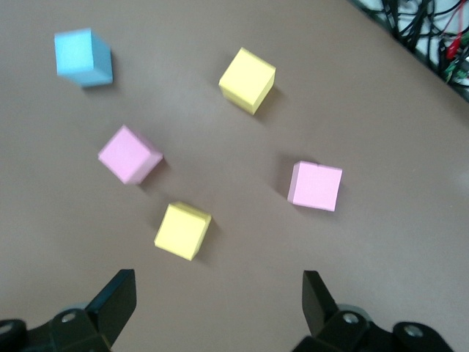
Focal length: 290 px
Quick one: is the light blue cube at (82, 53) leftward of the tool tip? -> yes
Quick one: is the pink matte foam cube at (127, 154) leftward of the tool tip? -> yes
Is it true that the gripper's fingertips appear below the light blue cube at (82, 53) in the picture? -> yes
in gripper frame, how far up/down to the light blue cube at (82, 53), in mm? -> 232 millimetres up
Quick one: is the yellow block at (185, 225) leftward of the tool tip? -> yes
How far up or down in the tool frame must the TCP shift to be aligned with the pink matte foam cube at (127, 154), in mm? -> 76 millimetres up
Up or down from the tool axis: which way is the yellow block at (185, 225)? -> down
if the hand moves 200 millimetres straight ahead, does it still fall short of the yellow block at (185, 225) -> yes
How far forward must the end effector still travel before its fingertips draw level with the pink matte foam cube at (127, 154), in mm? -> 274 millimetres
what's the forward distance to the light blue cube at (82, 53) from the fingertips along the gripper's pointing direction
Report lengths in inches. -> 11.5 inches
